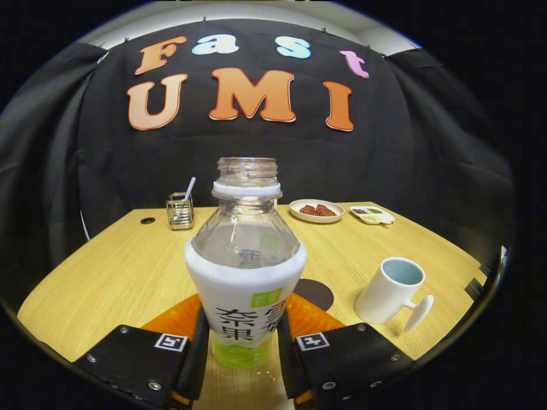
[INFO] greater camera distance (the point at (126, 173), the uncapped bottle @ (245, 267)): The point at (126, 173).
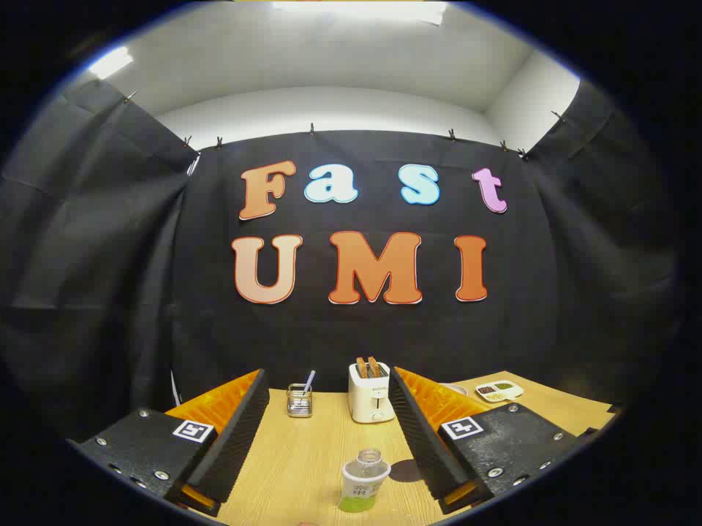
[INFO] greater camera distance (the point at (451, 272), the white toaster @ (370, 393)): The point at (451, 272).
